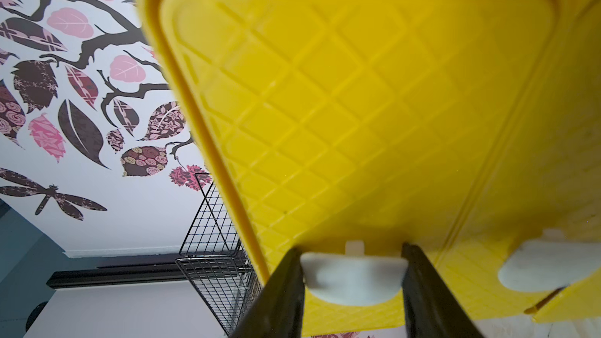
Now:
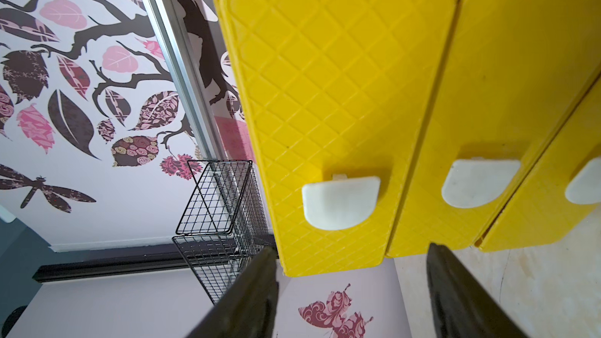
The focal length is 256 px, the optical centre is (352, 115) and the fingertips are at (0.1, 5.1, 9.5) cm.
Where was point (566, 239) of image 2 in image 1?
out of view
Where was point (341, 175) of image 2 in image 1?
[357, 243]
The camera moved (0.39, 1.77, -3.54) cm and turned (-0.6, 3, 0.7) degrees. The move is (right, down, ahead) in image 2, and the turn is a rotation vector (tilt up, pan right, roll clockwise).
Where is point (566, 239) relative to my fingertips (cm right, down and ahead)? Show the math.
Same point in image 1: out of view, so can't triangulate
Depth ≈ 20.8 cm
Right of the camera ≈ 17.4 cm
Down from the camera ≈ 9.5 cm
Offset = (right, down, depth) − fingertips = (17.4, 9.5, 20.8) − (0.1, 5.1, 9.5) = (17.3, 4.4, 11.3) cm
Would closing now pinch that exact spot? no
